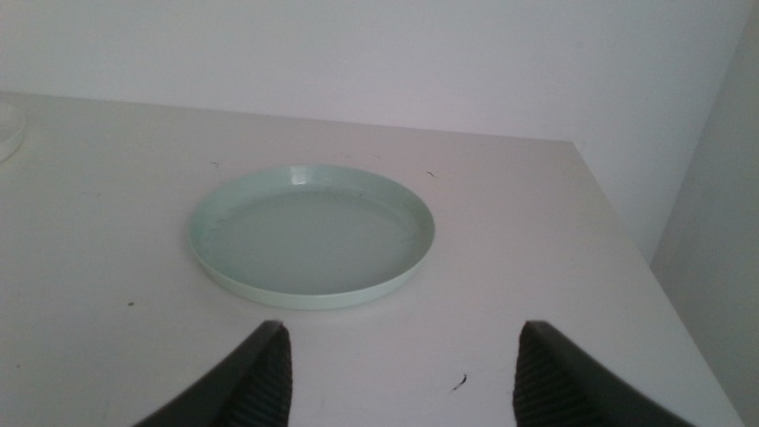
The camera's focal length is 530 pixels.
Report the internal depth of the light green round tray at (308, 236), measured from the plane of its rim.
approximately 0.6 in
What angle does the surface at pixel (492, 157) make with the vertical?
approximately 90°
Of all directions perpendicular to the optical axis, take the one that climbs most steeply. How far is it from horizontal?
approximately 60°
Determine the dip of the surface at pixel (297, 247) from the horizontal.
approximately 1°
